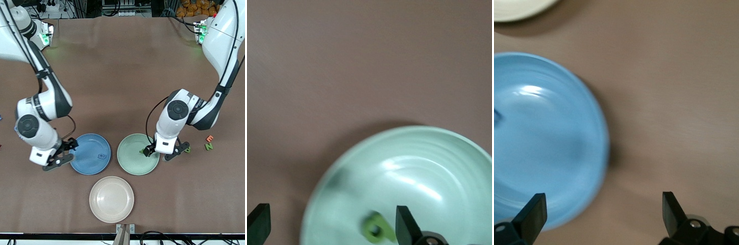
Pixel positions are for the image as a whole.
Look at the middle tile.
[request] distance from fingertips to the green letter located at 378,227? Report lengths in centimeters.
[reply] 6.2 cm.
